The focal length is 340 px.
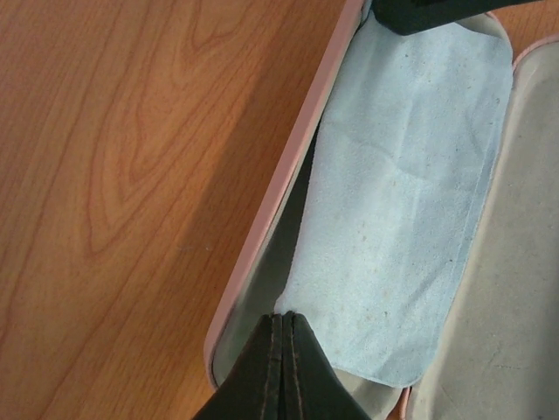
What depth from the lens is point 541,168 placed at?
0.127m

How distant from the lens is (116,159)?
148 millimetres

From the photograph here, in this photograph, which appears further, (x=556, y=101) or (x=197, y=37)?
(x=197, y=37)

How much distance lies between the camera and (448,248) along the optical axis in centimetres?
12.2

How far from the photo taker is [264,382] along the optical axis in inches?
2.44

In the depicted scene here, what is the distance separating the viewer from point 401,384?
0.378ft

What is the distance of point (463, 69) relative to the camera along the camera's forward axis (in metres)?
0.129

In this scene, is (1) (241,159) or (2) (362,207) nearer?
(2) (362,207)

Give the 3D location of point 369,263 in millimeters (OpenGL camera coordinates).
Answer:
(31, -18, -115)

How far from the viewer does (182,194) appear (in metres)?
0.145

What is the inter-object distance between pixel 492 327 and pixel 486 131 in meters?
0.071

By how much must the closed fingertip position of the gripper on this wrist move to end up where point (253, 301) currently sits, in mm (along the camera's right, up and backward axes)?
(-9, 4, -23)

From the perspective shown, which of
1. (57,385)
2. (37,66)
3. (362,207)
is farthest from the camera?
(37,66)

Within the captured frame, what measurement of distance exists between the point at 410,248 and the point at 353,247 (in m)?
0.023

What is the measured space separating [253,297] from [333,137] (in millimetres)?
61

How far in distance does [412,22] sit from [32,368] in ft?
0.635

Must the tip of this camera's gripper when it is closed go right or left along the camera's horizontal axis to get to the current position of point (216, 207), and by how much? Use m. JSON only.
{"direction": "left", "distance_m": 0.027}

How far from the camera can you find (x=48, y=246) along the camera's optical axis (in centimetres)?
14.4

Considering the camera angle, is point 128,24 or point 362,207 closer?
point 362,207

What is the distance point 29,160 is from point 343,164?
137 millimetres

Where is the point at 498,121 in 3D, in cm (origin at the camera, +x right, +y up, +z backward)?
(8.4, 3.4, -12.8)

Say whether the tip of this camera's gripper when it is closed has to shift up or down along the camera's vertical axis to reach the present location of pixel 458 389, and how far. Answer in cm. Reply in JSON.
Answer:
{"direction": "down", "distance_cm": 2.7}

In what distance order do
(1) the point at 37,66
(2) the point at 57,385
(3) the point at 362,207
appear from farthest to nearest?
(1) the point at 37,66
(2) the point at 57,385
(3) the point at 362,207

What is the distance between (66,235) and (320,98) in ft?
0.389

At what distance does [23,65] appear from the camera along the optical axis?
0.513ft

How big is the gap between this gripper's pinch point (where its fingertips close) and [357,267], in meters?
0.036

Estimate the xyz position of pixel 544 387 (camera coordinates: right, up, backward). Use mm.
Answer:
(88, -57, -111)
